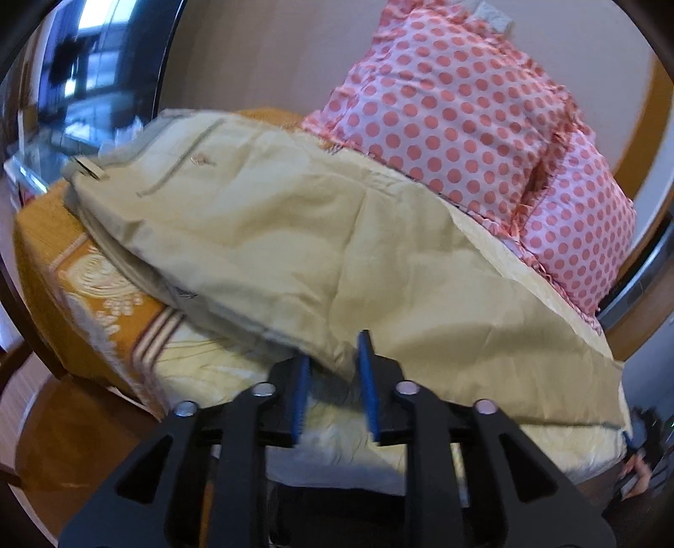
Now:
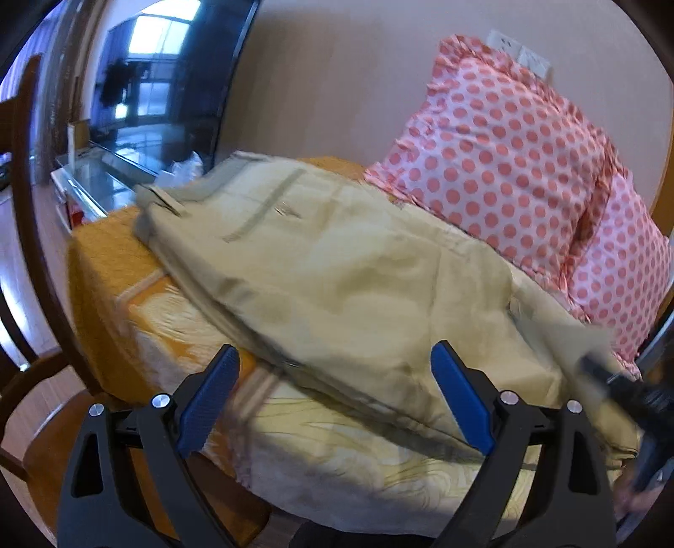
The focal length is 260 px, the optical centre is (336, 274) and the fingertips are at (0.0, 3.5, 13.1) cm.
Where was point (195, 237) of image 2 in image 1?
[112, 196]
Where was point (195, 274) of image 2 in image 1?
[108, 229]
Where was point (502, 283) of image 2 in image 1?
[439, 225]
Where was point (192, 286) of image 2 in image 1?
[108, 242]
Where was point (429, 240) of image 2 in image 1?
[354, 180]
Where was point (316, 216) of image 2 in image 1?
[230, 163]
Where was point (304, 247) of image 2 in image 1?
[214, 193]
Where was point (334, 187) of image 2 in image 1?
[252, 133]
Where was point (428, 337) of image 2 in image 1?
[337, 273]
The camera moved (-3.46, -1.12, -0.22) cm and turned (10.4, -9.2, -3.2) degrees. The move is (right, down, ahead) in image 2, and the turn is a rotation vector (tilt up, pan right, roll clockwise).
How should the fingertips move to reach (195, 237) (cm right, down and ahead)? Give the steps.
Match in image 1: (112, 196)
Lens distortion: too large to triangulate
Depth ≈ 15.2 cm
Right of the camera ≈ -9.3 cm
Down from the camera ≈ -2.5 cm
From the fingertips = (right, down, depth) - fingertips = (-9.3, -2.5, 15.2) - (0.0, 3.5, 13.1) = (-9.3, -6.0, 2.1) cm
If I closed now, would that point be between the fingertips? no
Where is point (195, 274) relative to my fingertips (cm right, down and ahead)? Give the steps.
Match in image 1: (108, 229)
Lens distortion: too large to triangulate
Depth ≈ 13.7 cm
Right of the camera ≈ -8.3 cm
Down from the camera ≈ 0.0 cm
From the fingertips = (right, down, depth) - fingertips = (-8.3, 0.0, 13.7) - (0.0, 3.5, 13.1) = (-8.3, -3.5, 0.6) cm
If I closed now, would that point be between the fingertips? no
